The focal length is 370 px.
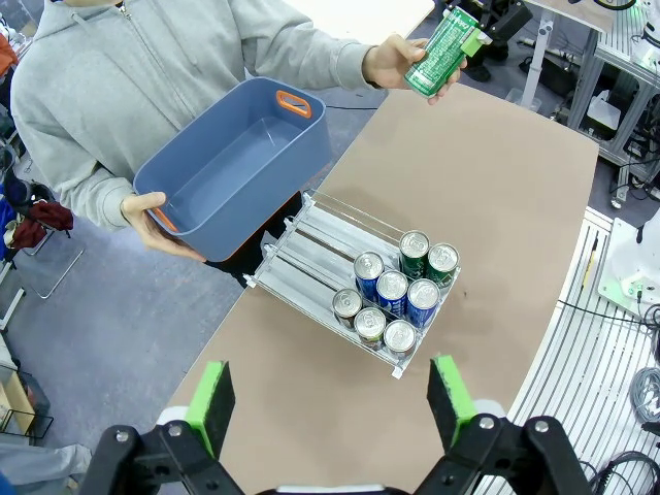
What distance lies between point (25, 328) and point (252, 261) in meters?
2.12

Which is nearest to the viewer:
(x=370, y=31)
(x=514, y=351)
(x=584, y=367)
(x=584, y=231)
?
(x=514, y=351)

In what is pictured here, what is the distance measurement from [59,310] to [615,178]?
3456 millimetres

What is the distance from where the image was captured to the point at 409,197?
0.81 metres

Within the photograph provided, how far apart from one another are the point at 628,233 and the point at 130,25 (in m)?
1.24

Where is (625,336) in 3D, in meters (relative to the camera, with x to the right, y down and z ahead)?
(0.738, 0.217, 0.705)

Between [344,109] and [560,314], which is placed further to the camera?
[344,109]

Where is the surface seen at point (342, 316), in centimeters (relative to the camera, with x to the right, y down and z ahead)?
(1.9, 10.8, 60.6)

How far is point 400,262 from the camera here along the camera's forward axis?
659mm

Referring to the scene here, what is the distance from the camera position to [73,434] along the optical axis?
1.54 meters

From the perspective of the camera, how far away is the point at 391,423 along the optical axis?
629 millimetres

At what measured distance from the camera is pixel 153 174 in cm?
57.7

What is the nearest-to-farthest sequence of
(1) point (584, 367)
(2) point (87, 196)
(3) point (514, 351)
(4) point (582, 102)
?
(2) point (87, 196)
(3) point (514, 351)
(1) point (584, 367)
(4) point (582, 102)

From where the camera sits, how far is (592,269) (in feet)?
2.62

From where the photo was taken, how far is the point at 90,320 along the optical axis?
6.057ft

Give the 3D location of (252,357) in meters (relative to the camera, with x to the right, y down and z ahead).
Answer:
(-0.162, 0.218, 0.726)

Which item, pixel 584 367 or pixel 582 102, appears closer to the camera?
pixel 584 367

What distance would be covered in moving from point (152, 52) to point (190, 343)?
1482mm

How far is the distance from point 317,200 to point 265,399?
0.45 meters

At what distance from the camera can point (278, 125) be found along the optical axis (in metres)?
0.68

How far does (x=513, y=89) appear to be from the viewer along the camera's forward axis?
6.574 ft

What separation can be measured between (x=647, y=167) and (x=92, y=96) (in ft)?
7.70

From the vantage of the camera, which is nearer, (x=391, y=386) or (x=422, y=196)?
(x=391, y=386)
